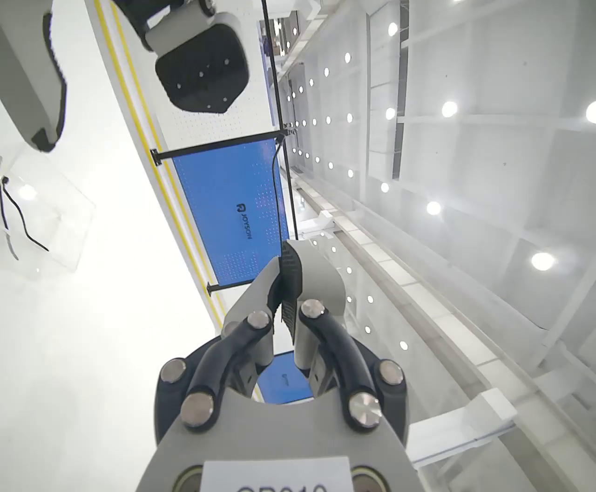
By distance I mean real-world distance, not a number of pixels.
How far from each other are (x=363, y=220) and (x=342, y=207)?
87.3 cm

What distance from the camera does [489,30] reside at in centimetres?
247.3

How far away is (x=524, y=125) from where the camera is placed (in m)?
2.45

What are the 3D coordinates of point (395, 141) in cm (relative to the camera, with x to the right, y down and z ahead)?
(210.4, -198.5, 435.2)

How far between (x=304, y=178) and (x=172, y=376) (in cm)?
754.5

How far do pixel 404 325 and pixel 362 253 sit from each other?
185.2 centimetres

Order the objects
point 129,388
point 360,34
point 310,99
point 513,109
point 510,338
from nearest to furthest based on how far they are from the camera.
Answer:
point 129,388 < point 513,109 < point 510,338 < point 360,34 < point 310,99

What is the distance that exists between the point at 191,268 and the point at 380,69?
499.6 cm

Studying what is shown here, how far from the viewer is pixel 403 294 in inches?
169.10

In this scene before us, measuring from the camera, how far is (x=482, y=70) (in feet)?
8.91

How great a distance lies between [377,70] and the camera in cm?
428.4

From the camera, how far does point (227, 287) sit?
257.1 centimetres

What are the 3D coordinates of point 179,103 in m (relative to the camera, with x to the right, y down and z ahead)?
(-0.071, -0.089, 0.141)

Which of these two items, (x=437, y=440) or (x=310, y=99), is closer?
(x=437, y=440)

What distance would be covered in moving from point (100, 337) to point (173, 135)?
1.64 metres

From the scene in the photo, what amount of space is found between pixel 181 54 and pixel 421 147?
4.72m

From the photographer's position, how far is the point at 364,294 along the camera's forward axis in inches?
232.27

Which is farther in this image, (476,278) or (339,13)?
(339,13)

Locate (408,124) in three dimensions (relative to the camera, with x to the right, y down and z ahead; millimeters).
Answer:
(2195, -2161, 4003)

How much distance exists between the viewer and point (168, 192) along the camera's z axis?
1891 millimetres

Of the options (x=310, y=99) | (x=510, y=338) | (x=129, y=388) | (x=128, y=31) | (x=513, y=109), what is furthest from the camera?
(x=310, y=99)

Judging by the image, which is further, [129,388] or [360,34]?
[360,34]

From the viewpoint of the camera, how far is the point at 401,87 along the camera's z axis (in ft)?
12.84
